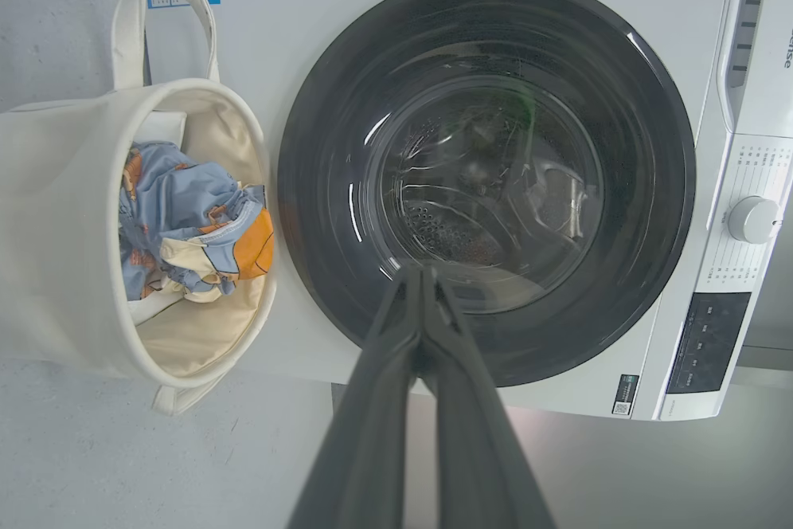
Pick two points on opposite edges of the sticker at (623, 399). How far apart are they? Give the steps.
Real size ≈ 6.3 cm
Edges: (620, 415), (630, 375)
Size in pixels = sqrt((630 - 620)^2 + (415 - 375)^2) = 41 px
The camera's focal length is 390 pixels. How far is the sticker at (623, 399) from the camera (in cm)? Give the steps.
Distance from the camera = focal length * real size / size in pixels = 390 * 6.3 / 41 = 59.9 cm
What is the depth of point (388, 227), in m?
0.554
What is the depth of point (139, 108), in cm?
28.0
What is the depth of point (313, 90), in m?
0.451
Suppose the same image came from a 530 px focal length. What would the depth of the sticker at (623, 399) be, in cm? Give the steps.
Distance from the camera = focal length * real size / size in pixels = 530 * 6.3 / 41 = 81.4 cm
